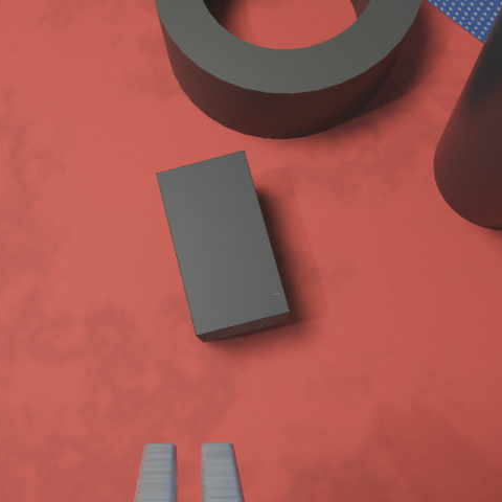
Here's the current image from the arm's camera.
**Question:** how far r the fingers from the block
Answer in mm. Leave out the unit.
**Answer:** 121

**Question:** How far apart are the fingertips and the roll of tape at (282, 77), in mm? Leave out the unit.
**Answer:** 169

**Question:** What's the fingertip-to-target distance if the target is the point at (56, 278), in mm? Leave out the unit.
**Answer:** 175

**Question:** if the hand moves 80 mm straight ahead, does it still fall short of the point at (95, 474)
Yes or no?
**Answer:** Yes

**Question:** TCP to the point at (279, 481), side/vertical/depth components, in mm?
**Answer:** right by 39, down by 104 and forward by 98

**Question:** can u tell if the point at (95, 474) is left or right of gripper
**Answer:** left

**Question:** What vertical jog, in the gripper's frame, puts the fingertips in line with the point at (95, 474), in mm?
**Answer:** down by 107

